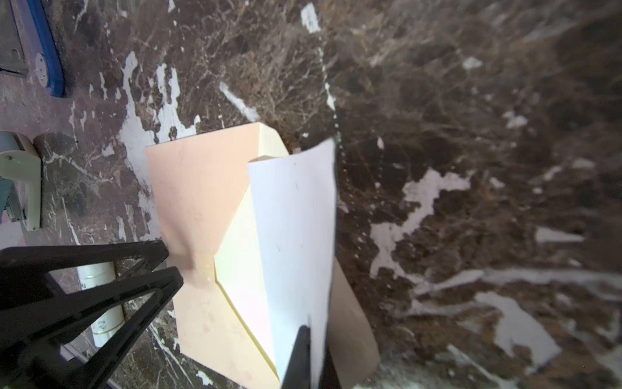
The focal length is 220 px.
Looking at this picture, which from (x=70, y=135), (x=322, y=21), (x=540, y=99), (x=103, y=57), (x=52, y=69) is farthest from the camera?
(x=70, y=135)

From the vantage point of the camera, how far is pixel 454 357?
85mm

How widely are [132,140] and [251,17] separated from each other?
0.14m

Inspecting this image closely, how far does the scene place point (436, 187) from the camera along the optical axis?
0.08 metres

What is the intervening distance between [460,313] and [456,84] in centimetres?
7.6

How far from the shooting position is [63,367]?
10.6cm

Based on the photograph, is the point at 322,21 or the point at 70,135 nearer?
the point at 322,21

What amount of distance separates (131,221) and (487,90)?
0.25m

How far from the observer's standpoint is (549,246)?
66 millimetres

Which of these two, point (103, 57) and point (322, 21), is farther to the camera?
point (103, 57)

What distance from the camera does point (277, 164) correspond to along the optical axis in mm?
106

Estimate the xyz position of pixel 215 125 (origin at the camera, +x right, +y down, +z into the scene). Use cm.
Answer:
(-5.4, -3.7, 12.5)

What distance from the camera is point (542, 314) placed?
0.229 ft

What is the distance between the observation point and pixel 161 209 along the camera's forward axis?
6.52 inches

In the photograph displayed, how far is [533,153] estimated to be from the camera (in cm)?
6.5

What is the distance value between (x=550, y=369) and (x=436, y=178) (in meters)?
0.07

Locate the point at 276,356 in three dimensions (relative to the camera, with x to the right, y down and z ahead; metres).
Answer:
(-0.020, 0.091, 0.130)

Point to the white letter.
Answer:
(292, 219)
